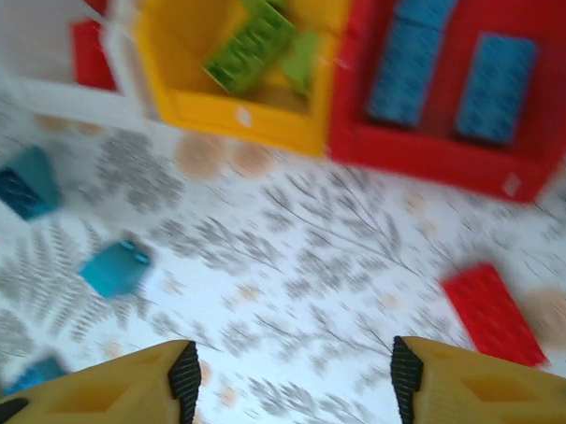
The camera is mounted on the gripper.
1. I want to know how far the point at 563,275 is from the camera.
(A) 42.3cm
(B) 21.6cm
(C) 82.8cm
(B) 21.6cm
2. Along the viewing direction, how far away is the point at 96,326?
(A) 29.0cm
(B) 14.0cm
(A) 29.0cm
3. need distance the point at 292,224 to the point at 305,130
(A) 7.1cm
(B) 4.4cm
(A) 7.1cm
